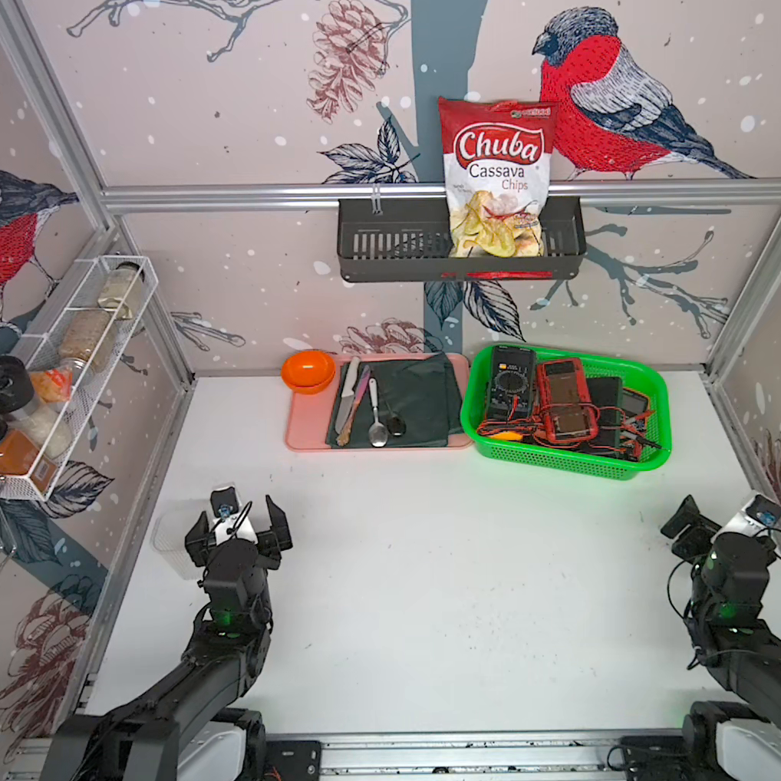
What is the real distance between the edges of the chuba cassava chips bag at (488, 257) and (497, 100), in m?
0.229
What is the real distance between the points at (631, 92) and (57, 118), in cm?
86.7
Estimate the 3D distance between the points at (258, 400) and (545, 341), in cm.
64.0
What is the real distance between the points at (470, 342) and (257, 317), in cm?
46.1
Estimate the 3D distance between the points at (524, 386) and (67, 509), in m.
0.795
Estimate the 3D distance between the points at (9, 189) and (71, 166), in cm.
13.4
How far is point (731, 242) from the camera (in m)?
1.061
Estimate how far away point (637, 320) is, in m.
1.207
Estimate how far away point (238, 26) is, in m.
0.786
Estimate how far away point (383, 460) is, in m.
1.097
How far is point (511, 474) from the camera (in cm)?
105.0
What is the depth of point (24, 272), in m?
0.808
